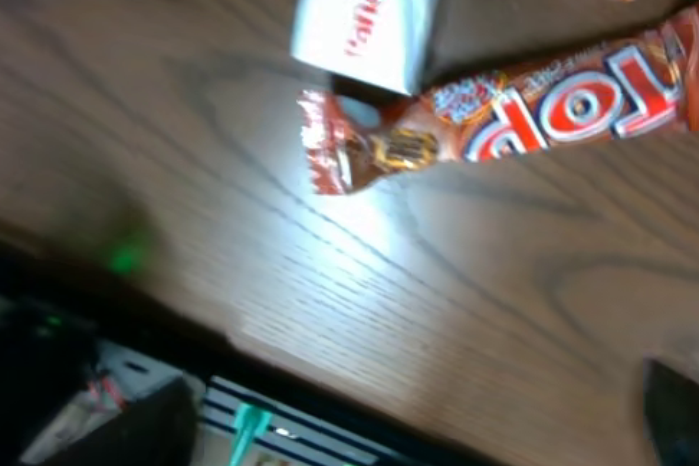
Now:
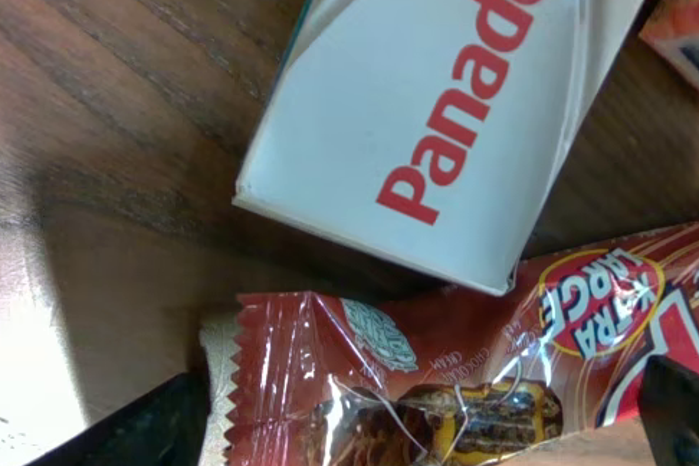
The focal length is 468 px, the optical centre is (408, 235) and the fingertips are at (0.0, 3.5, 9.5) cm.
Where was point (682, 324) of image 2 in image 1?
[518, 107]
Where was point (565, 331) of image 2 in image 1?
[443, 110]
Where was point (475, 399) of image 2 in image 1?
[393, 137]
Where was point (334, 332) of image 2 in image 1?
[335, 110]
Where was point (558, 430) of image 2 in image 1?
[436, 155]
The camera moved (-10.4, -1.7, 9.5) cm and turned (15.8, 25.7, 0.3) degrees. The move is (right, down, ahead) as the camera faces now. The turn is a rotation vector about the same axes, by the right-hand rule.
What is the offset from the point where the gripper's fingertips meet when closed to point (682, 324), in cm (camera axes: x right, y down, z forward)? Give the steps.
Same point in image 1: (518, 107)
Lens distortion: small
With the camera's turn undone = (518, 107) rotated by (-15.8, -25.7, -0.3) degrees = (303, 241)
Parallax in x = 303 − 682 = -379 px
Pixels from centre = 303 − 408 = -105 px
Depth = (focal length × move right − pixels from centre × move ahead) ÷ parallax = (468 × (-10.4) − (-105) × 9.5) ÷ (-379) = (-4867.2 − (-997.5)) ÷ (-379) = -3869.7 ÷ (-379) = 10.2 cm
Right of the camera = (x − centre x) × depth ÷ focal length = (682 − 408) × 10.2 ÷ 468 = 6.0 cm
Down from the camera = (y − centre y) × depth ÷ focal length = (324 − 235) × 10.2 ÷ 468 = 1.9 cm
From the fingertips = (right, down, depth) − fingertips = (6.0, 1.9, 10.2) − (0.0, 3.5, 9.5) = (6.0, -1.6, 0.7) cm
Would the fingertips close on that exact spot? no
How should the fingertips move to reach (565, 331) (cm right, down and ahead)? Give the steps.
Same point in image 1: (443, 110)
Lens distortion: small
With the camera's turn undone = (443, 110) rotated by (-15.8, -25.7, -0.3) degrees = (225, 240)
Parallax in x = 225 − 565 = -340 px
Pixels from centre = 225 − 408 = -183 px
Depth = (focal length × move right − pixels from centre × move ahead) ÷ parallax = (468 × (-10.4) − (-183) × 9.5) ÷ (-340) = (-4867.2 − (-1738.5)) ÷ (-340) = -3128.7 ÷ (-340) = 9.2 cm
Right of the camera = (x − centre x) × depth ÷ focal length = (565 − 408) × 9.2 ÷ 468 = 3.1 cm
Down from the camera = (y − centre y) × depth ÷ focal length = (331 − 235) × 9.2 ÷ 468 = 1.9 cm
From the fingertips = (right, down, depth) − fingertips = (3.1, 1.9, 9.2) − (0.0, 3.5, 9.5) = (3.1, -1.6, -0.3) cm
Would the fingertips close on that exact spot? maybe
